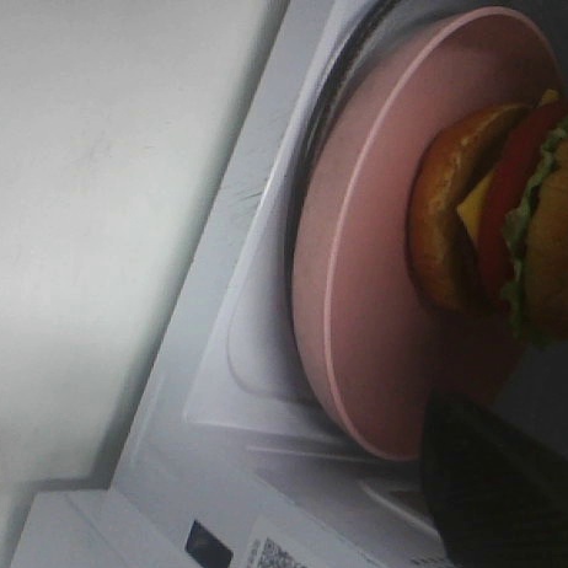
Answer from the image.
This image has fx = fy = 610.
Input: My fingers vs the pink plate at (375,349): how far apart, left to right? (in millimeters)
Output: right 84
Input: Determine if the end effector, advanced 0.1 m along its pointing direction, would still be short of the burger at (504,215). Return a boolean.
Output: True
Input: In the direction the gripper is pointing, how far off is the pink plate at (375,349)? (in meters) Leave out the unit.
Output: 0.161
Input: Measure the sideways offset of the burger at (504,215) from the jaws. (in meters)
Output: right 0.124
